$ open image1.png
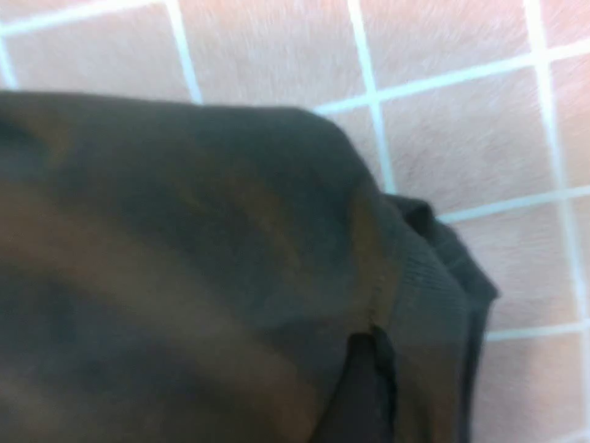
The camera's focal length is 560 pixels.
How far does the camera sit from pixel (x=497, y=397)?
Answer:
6.2 inches.
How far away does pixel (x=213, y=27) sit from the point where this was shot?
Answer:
5.4 inches.
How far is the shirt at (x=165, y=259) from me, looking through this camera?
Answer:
5.6 inches.
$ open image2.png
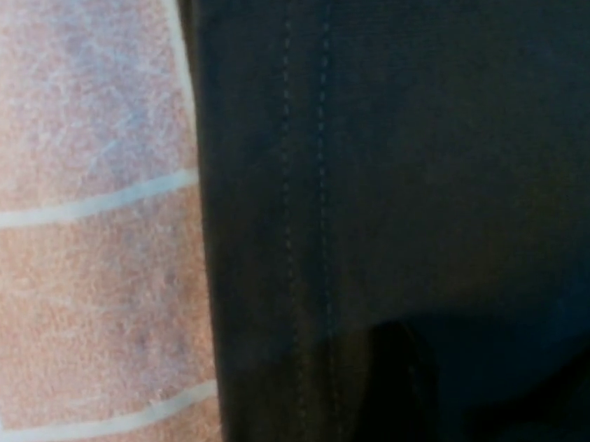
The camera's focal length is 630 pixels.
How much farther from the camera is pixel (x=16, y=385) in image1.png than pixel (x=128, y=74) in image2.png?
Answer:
1.9 inches.
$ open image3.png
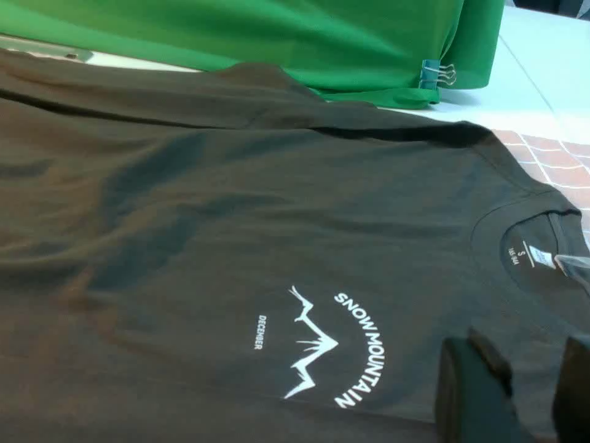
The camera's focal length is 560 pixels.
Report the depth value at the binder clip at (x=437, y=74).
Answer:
26.0 inches.
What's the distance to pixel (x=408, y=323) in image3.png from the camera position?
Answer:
13.8 inches.
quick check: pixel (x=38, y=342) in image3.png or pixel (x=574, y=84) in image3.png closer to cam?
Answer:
Pixel (x=38, y=342) in image3.png.
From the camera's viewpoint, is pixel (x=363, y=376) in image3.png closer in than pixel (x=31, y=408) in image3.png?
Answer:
No.
